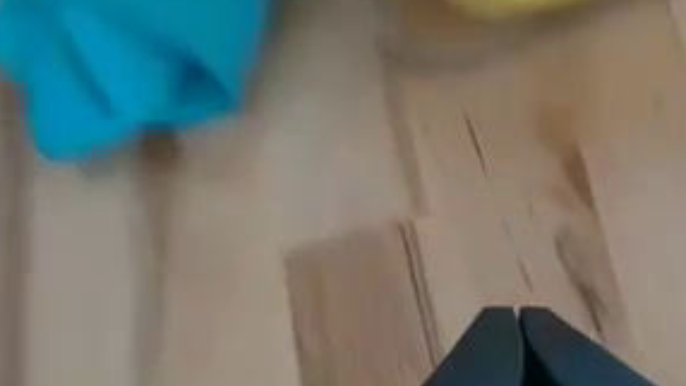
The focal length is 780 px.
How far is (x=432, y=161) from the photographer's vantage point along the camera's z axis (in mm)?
216

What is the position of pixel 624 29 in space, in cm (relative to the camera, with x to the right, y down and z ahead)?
(7.8, -4.5, 20.6)

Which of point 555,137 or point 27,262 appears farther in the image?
point 27,262

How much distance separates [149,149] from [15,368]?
7.7 cm

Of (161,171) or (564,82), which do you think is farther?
(161,171)

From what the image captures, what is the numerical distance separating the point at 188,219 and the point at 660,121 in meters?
0.140

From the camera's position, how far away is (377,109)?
0.229m

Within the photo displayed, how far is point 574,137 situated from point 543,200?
1.9 cm

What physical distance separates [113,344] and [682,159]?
0.555 feet

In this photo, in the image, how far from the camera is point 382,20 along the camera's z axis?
0.782ft

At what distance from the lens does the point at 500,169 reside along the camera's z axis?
8.18 inches

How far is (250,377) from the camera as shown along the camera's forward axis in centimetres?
21.7

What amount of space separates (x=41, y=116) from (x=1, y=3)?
57mm

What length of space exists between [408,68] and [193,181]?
0.075 m

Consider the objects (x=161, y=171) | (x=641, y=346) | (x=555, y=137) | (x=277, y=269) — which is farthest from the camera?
(x=161, y=171)

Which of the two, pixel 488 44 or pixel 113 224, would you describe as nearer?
pixel 488 44

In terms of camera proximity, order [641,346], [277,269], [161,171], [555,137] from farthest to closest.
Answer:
[161,171], [277,269], [555,137], [641,346]

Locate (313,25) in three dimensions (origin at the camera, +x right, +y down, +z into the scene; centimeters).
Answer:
(-0.8, -5.2, 24.8)

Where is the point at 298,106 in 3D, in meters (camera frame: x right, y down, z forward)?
(-0.012, -0.026, 0.240)

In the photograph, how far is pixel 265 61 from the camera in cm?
25.1

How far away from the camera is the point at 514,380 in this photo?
79 millimetres

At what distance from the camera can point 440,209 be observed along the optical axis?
211mm

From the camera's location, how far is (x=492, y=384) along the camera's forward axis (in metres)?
0.078
